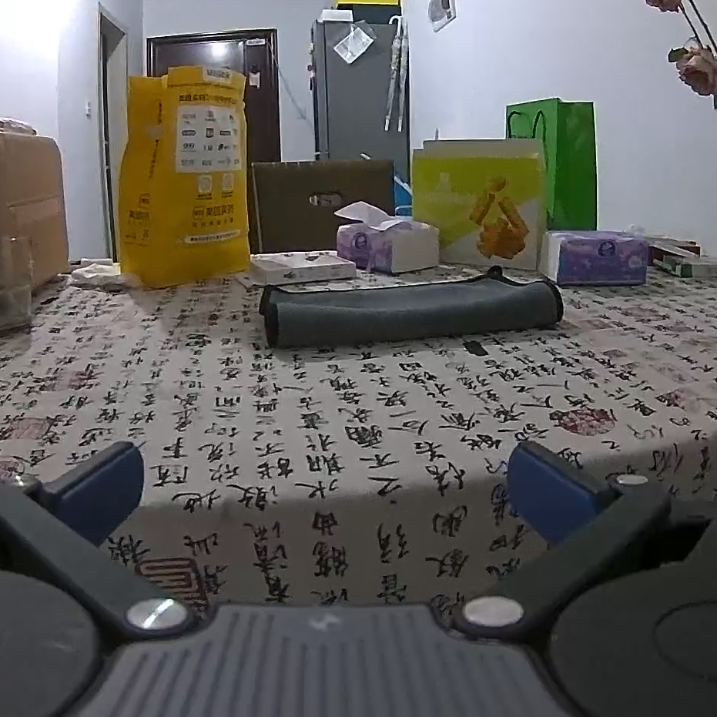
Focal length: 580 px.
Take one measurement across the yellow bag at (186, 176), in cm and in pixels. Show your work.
Actual size ≈ 18.6 cm
Edges: (121, 178), (245, 175)
Size in the image = √((245 - 121)² + (178 - 175)²) = 124 px
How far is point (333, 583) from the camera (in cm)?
29.0
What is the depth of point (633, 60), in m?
1.144
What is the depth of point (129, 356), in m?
0.506
